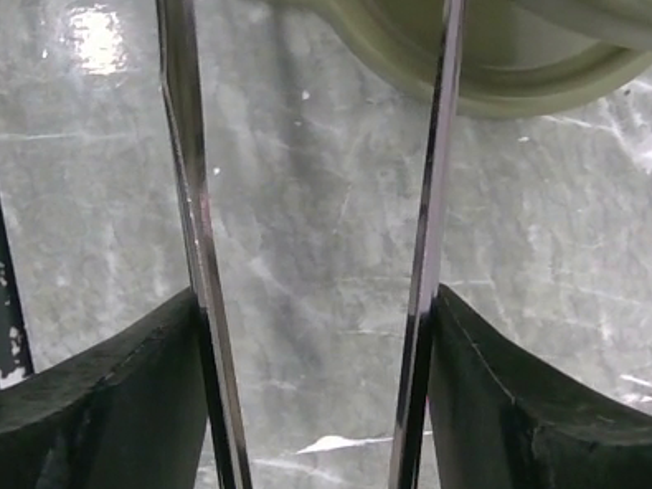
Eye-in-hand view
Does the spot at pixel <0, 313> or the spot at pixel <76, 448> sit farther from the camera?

the spot at pixel <0, 313>

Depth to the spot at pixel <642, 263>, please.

0.279 m

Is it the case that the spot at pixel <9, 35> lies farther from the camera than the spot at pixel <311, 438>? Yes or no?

no

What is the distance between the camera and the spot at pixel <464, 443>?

0.097 m

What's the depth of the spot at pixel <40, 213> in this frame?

0.247 m

